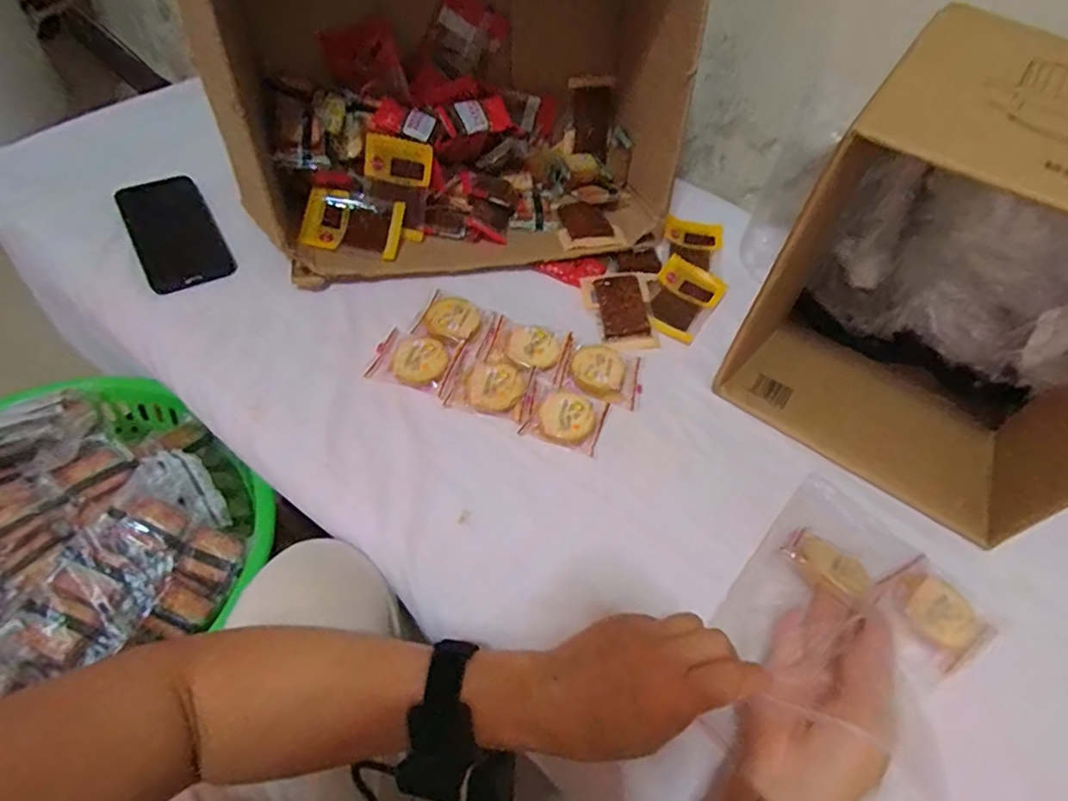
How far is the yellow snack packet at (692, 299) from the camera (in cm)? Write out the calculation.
Edges: (700, 267), (664, 336)
True size: about 8.1 cm
Apparent size = sqrt((700 - 664)^2 + (336 - 267)^2) = 78 px
Focal length: about 580 px
Depth = focal length * true size / apparent size = 580 * 8.1 / 78 = 60.2 cm
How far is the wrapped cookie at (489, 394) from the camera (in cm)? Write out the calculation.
Edges: (455, 378), (525, 397)
True size: about 6.5 cm
Apparent size = sqrt((525 - 455)^2 + (397 - 378)^2) = 73 px
Depth = focal length * true size / apparent size = 580 * 6.5 / 73 = 51.6 cm
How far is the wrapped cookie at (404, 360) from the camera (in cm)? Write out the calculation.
Edges: (376, 348), (452, 366)
True size: about 7.0 cm
Apparent size = sqrt((452 - 376)^2 + (366 - 348)^2) = 78 px
Depth = focal length * true size / apparent size = 580 * 7.0 / 78 = 52.1 cm
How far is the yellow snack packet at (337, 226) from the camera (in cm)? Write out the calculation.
Edges: (303, 214), (402, 232)
True size: about 10.3 cm
Apparent size = sqrt((402 - 303)^2 + (232 - 214)^2) = 101 px
Depth = focal length * true size / apparent size = 580 * 10.3 / 101 = 59.1 cm
